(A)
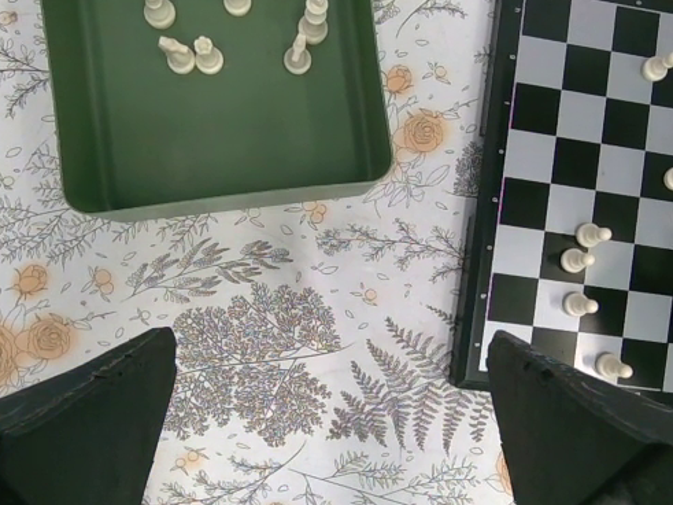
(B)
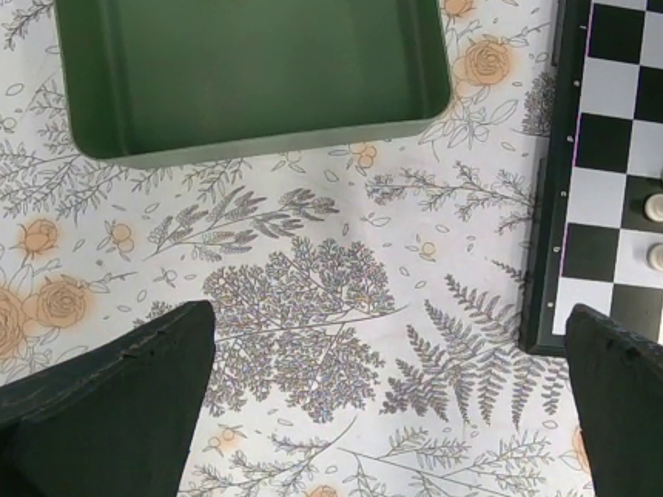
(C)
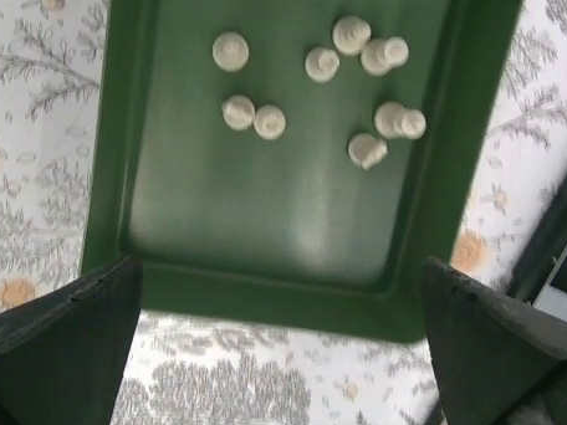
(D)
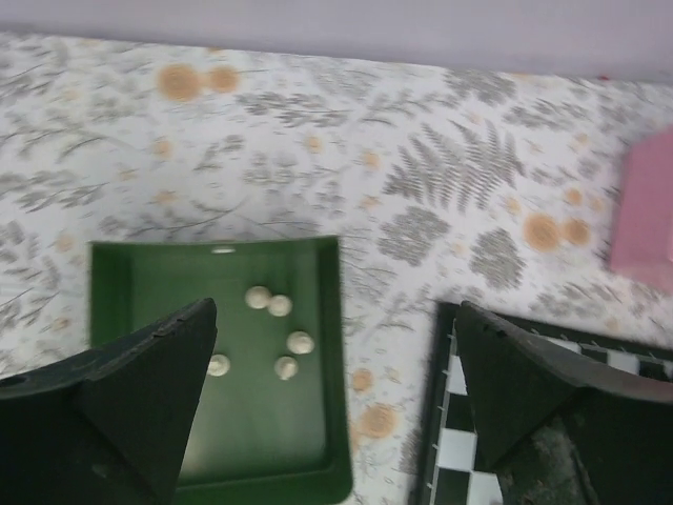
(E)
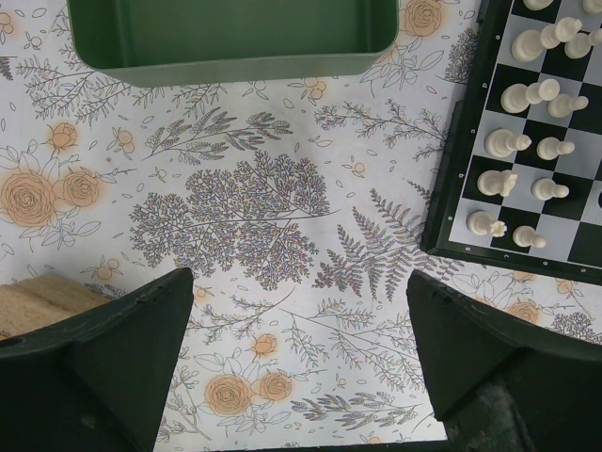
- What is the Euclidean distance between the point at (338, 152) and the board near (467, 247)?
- 12.1 cm
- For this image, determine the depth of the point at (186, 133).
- 26.9 cm
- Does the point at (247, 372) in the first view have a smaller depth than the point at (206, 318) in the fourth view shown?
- No
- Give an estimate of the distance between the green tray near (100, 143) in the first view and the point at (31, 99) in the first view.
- 5.4 cm
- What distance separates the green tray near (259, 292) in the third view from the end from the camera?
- 28.7 cm
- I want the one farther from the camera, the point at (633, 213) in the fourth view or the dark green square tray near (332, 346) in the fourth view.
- The point at (633, 213) in the fourth view
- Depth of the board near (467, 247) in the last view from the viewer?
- 27.5 cm
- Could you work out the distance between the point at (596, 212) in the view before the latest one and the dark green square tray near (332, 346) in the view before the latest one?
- 32.0 cm
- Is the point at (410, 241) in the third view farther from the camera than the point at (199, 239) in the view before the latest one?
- No
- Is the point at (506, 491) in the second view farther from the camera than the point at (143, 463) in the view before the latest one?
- Yes
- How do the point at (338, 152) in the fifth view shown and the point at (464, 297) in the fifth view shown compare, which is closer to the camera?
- The point at (464, 297) in the fifth view shown
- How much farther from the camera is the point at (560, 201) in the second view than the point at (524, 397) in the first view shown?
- 21.3 cm
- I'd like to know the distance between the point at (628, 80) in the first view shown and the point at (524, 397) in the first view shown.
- 32.5 cm
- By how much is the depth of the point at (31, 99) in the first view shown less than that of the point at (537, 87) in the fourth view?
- 10.5 cm
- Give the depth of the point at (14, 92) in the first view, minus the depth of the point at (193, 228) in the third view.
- 5.6 cm
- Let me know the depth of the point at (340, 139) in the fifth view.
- 27.4 cm
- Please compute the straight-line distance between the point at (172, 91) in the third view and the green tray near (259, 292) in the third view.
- 12.6 cm
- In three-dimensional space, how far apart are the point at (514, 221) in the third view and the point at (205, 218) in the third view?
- 19.6 cm
